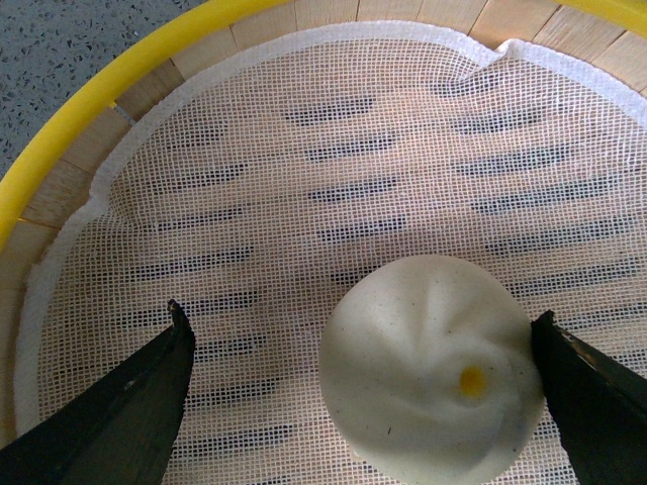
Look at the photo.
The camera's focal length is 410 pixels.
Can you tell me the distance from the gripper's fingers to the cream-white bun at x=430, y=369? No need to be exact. approx. 2 centimetres
